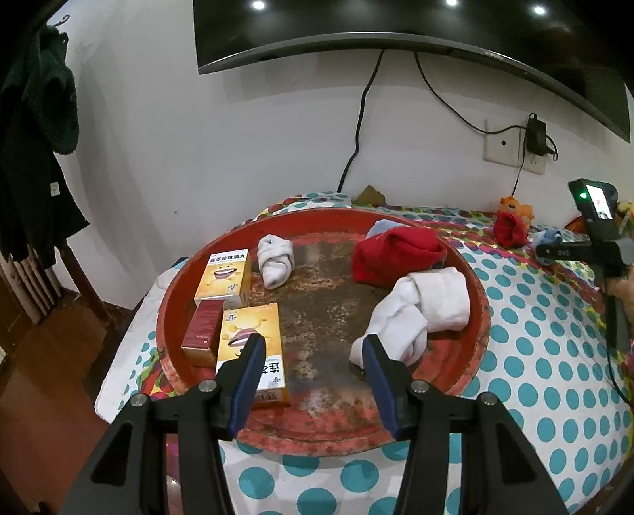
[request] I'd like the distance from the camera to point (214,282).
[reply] Roughly 24.2 centimeters from the viewpoint.
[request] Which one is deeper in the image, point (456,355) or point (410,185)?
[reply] Farther: point (410,185)
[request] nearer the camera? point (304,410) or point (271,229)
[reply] Pretty sure it's point (304,410).
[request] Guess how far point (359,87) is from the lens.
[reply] Estimated at 32.8 centimeters.
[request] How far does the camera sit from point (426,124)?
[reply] Roughly 34.0 centimeters from the viewpoint.
